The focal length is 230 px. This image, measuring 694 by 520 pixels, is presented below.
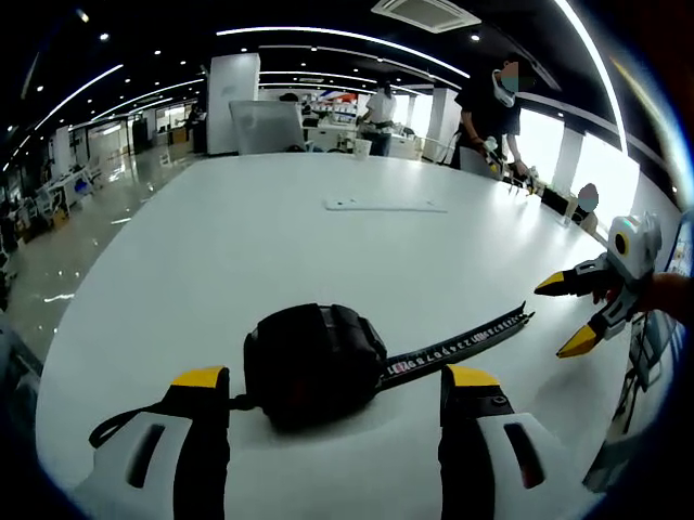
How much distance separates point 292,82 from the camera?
4652mm

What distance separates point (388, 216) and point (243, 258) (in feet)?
0.96

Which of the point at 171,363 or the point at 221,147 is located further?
the point at 221,147

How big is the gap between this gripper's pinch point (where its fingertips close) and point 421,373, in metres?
0.10

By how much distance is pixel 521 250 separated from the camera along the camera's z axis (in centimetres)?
42.2

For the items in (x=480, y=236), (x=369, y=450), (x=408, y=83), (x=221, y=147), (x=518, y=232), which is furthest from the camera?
(x=408, y=83)

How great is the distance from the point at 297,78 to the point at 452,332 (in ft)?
22.54

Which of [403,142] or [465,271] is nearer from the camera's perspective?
[465,271]

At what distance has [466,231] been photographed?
17.64 inches

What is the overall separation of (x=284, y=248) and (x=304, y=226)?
2.85 inches

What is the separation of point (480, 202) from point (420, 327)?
66.8 cm

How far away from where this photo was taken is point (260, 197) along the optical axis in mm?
471

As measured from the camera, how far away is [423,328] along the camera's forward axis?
23.0cm

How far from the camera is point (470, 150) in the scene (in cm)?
117.7

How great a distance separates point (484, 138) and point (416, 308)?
160.2cm

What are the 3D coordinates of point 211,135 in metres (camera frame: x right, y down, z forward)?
(-2.509, -2.440, 3.346)

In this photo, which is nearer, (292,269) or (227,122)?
(292,269)

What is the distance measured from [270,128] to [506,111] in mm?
1591

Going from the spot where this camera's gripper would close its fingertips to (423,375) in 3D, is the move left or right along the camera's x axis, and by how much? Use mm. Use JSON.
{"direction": "right", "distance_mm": 70}

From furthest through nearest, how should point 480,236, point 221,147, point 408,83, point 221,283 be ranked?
point 408,83 > point 221,147 > point 480,236 > point 221,283

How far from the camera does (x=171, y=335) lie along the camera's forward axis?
183mm

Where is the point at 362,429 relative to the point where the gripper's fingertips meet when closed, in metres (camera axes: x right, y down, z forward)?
(0.012, 0.072, 0.028)

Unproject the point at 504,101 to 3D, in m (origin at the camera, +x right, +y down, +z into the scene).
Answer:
(1.157, -1.159, 1.002)

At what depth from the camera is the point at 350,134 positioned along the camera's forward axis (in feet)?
9.21

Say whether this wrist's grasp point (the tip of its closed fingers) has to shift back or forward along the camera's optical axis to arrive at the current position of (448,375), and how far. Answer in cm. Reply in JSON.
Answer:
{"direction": "back", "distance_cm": 2.3}

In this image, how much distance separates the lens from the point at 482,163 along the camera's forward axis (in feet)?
3.93

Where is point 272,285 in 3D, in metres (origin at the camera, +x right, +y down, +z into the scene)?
(-0.083, 0.026, 0.261)
